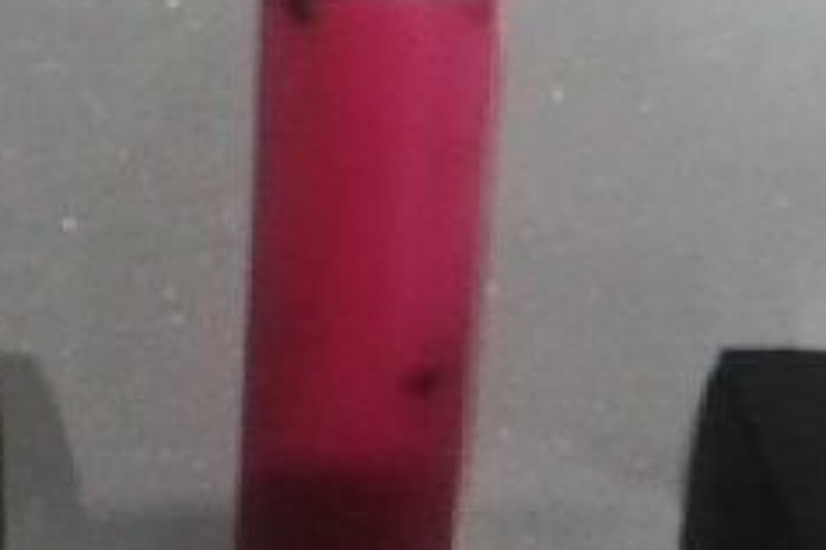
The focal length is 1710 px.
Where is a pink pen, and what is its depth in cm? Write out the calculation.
Location: (358, 467)
Opposite edges: (241, 430), (468, 440)
Apparent span = √((468 - 241)² + (440 - 430)²) = 227 px
Real span ≈ 1.5 cm
Depth = focal length · real span / apparent span = 1710 · 1.5 / 227 = 11.3 cm
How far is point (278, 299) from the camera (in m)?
0.109
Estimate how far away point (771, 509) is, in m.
0.096
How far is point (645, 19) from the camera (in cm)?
11.8
